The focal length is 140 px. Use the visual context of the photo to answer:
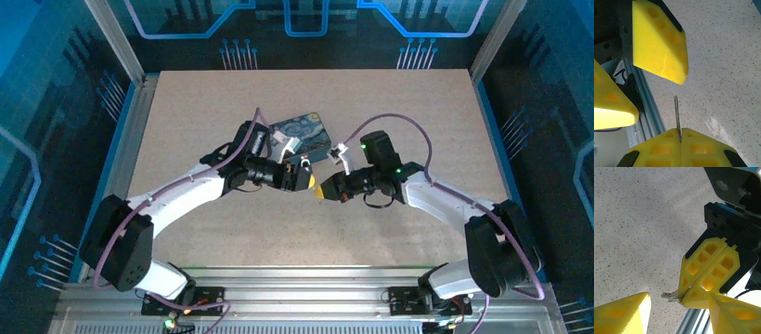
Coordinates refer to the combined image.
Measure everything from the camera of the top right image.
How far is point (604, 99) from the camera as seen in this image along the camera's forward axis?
5.9 cm

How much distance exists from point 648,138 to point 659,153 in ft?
1.032

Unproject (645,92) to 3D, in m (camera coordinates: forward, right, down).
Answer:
(0.431, -0.101, 0.028)

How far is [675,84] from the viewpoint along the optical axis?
32.9cm

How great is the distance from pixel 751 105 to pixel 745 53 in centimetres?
8.3

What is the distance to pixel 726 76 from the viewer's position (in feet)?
0.756

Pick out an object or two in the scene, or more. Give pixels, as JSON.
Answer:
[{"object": "key", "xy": [677, 114]}]

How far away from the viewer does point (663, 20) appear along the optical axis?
98 mm

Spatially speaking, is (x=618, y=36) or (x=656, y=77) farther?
(x=656, y=77)

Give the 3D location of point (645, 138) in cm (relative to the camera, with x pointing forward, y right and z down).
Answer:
(37.0, -8.7, 15.1)

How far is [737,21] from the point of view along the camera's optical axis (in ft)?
0.791

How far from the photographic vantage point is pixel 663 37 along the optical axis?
91mm

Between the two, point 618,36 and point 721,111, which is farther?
point 721,111

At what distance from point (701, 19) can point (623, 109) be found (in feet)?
1.028

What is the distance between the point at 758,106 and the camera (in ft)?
0.598

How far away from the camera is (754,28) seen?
21.4cm

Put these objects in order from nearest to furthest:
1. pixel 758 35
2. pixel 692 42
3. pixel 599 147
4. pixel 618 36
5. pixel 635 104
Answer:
1. pixel 618 36
2. pixel 758 35
3. pixel 692 42
4. pixel 635 104
5. pixel 599 147

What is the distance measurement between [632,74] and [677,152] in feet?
1.648
